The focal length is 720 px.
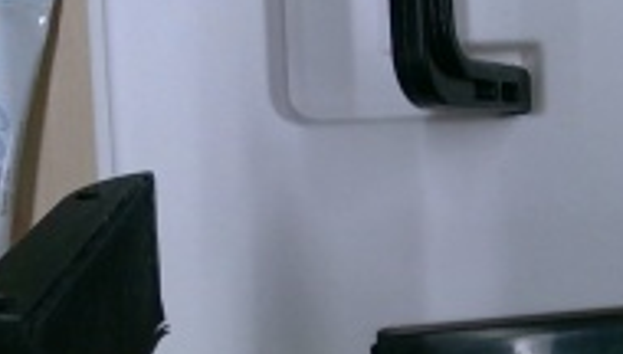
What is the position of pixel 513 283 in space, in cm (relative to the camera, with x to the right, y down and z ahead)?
(4.5, 2.3, 15.6)

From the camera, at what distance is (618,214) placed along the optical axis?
158 millimetres

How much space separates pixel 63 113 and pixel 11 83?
0.022 meters

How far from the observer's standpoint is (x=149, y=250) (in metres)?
0.096

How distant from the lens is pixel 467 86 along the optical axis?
14.3 centimetres

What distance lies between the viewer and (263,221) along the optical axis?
15.0 cm

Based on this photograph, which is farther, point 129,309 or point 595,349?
point 595,349

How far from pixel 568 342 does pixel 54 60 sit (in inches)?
8.52

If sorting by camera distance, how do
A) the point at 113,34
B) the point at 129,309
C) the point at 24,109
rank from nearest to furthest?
the point at 129,309 → the point at 113,34 → the point at 24,109

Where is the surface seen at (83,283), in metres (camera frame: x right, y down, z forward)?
(-0.024, 0.011, 0.076)

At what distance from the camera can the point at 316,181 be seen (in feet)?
0.494

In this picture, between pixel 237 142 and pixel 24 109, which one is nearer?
pixel 237 142

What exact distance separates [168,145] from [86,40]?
156mm

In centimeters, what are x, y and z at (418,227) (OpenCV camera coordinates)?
(2.3, 1.1, 15.3)

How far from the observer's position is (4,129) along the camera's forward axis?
0.270 m

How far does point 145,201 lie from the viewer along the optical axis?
0.313ft

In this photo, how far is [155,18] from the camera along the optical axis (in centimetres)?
14.6

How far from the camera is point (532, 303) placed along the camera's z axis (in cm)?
15.7

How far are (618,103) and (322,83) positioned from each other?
0.066 meters

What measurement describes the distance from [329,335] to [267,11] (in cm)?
7.0

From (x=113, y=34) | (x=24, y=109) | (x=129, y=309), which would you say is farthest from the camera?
(x=24, y=109)

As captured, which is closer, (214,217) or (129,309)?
(129,309)

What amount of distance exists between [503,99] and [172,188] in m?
0.072
